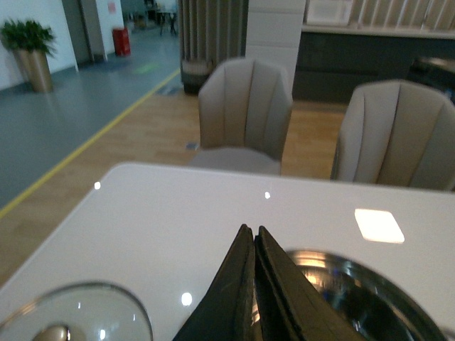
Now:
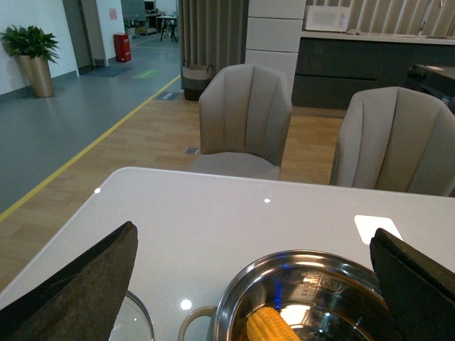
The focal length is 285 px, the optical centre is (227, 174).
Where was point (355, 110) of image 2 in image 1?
[357, 105]
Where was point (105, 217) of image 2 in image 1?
[103, 214]
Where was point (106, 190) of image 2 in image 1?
[106, 186]
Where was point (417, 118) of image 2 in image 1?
[420, 113]
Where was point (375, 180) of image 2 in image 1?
[376, 174]
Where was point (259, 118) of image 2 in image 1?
[260, 113]
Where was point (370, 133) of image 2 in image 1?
[371, 128]
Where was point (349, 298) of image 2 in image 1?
[352, 300]
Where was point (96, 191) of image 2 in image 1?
[96, 187]
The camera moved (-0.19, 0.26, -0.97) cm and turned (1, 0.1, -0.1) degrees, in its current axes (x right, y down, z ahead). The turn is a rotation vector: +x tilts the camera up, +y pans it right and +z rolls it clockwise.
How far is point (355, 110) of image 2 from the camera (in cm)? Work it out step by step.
In image 1: (357, 105)
Lens distortion: small
Corrected for the turn = (357, 105) rotated by (-1, -0.1, 0.1) degrees = (356, 111)
Shift in x = 356 - 355 = 1 px, too small to triangulate
Depth ≈ 105.2 cm
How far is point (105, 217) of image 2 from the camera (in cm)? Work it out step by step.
In image 1: (103, 214)
Lens distortion: small
Corrected for the turn = (103, 214) rotated by (-1, -0.1, 0.1) degrees = (102, 219)
Shift in x = 102 - 105 = -3 px, too small to triangulate
Depth ≈ 65.3 cm
